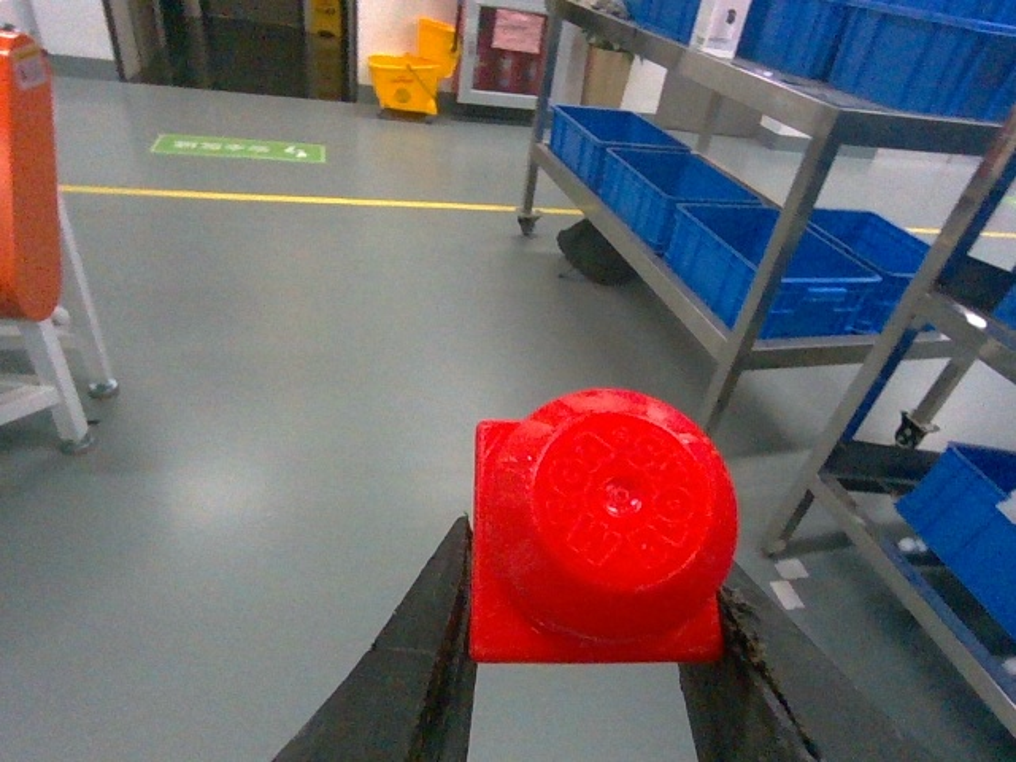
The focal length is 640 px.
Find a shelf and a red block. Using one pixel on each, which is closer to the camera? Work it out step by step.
Shelf: at (762, 100), depth ≈ 130.2 cm
Red block: at (613, 518), depth ≈ 6.8 cm
Compare the depths: 6.8 < 130.2
Closer to the camera: red block
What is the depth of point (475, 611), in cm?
7.7
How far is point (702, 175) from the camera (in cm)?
209.5
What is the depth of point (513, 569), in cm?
7.2
